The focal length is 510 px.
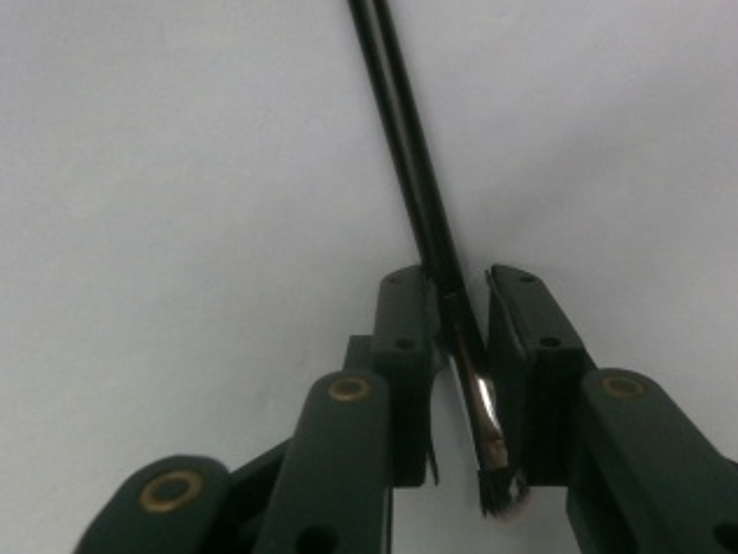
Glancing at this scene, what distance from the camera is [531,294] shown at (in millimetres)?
80

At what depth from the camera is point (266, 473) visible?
0.064 m

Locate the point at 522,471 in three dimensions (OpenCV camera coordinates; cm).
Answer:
(2.4, 3.0, 7.5)

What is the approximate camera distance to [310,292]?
0.107 m

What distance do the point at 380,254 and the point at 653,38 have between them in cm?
6.8

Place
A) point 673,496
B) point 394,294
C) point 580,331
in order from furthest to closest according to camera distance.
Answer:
point 580,331 > point 394,294 > point 673,496

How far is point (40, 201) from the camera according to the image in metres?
0.107

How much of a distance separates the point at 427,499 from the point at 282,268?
6.1 centimetres

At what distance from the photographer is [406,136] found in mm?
97

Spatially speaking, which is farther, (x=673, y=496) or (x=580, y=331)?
(x=580, y=331)

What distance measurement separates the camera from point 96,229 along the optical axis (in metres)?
0.107

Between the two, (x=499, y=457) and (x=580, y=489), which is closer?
(x=580, y=489)

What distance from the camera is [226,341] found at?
0.110 meters

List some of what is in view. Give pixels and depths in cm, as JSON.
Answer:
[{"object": "thin black brush", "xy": [429, 217], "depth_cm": 9.9}]

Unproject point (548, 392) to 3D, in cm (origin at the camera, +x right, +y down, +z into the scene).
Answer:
(2.5, 1.6, 6.9)

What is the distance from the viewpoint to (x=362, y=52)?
0.317 ft

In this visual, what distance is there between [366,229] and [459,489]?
6.2cm

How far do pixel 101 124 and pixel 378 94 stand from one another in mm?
55
